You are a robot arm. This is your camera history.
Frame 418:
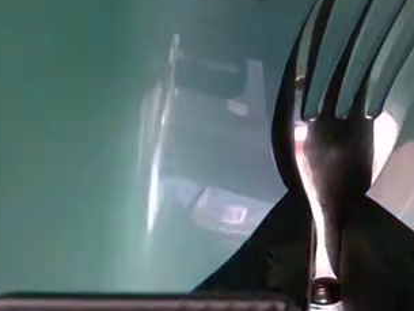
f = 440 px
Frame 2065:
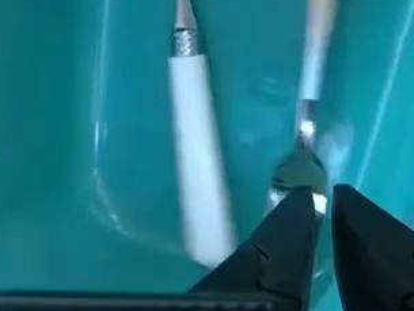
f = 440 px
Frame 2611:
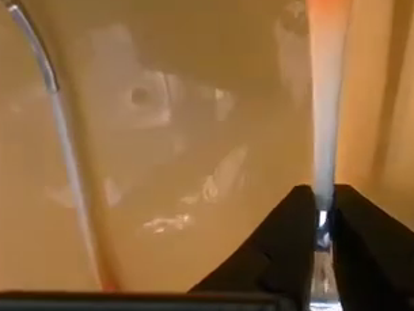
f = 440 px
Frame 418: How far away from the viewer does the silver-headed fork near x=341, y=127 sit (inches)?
3.9 inches.
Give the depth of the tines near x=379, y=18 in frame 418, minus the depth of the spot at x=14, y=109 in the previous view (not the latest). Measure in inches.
-2.9 inches.
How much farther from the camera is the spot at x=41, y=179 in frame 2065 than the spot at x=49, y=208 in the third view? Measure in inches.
1.2 inches.
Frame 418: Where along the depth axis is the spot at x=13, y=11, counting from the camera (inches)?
4.4 inches.
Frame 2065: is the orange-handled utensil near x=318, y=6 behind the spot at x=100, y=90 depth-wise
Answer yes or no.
No.
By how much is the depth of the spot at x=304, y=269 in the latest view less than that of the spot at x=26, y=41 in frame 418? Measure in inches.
2.0 inches.
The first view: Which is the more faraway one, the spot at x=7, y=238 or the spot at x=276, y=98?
The spot at x=7, y=238.
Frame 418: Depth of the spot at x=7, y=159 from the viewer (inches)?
5.6 inches.
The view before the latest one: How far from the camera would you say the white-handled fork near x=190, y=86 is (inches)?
6.3 inches.
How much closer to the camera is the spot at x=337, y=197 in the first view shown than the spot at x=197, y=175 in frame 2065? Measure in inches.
3.0 inches.
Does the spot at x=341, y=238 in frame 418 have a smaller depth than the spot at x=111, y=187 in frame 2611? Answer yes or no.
Yes.
